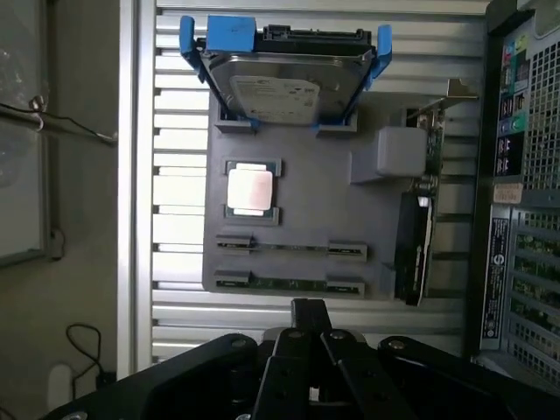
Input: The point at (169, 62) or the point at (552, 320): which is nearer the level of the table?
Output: the point at (169, 62)
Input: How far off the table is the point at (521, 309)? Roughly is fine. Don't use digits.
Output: two inches
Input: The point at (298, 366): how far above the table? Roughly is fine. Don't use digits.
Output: eleven inches
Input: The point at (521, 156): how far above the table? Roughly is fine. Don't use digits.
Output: two inches
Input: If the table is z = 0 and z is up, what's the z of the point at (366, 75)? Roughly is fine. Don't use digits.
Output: five inches
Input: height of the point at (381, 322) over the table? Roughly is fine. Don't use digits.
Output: zero inches
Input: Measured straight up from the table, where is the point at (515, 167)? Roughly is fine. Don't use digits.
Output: two inches
